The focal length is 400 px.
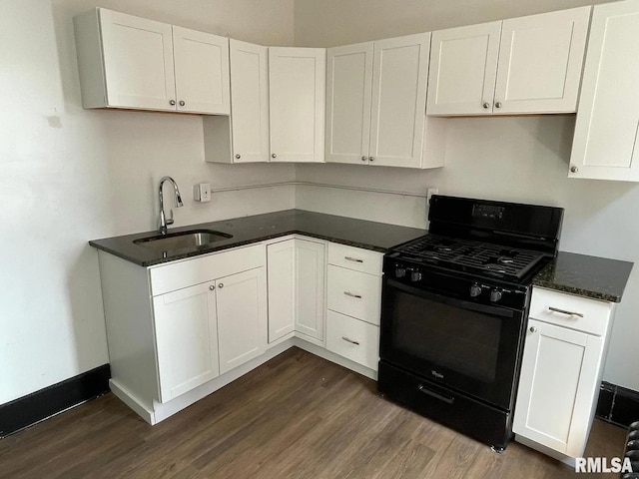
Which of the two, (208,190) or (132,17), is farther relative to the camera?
(208,190)

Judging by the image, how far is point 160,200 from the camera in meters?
2.60

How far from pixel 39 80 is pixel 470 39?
225cm

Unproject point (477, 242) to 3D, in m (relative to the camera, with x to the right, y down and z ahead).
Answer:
(0.99, 0.02, 2.52)

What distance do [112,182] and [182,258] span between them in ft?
2.37

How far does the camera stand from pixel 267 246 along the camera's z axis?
263 cm

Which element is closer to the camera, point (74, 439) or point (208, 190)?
point (74, 439)

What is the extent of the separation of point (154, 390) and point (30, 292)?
84 centimetres

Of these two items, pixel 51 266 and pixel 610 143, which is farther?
pixel 51 266

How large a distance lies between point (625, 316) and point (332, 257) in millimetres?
1667

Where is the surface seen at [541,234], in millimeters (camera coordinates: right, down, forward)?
(1265, -31, 2303)

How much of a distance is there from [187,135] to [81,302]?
4.06ft

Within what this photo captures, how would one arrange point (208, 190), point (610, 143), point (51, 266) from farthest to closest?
point (208, 190) > point (51, 266) > point (610, 143)

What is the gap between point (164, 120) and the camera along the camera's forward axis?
2590mm

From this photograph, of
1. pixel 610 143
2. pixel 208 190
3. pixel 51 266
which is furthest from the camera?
pixel 208 190

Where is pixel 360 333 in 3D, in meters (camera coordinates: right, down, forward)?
(0.27, 0.61, 2.59)

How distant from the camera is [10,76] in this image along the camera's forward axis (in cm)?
195

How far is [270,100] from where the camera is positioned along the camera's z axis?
2.82 meters

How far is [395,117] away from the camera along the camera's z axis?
2537 millimetres

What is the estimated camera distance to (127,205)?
2.48m

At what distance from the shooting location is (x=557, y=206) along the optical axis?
2.30 meters

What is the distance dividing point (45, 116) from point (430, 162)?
2181 mm

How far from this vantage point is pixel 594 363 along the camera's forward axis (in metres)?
1.76
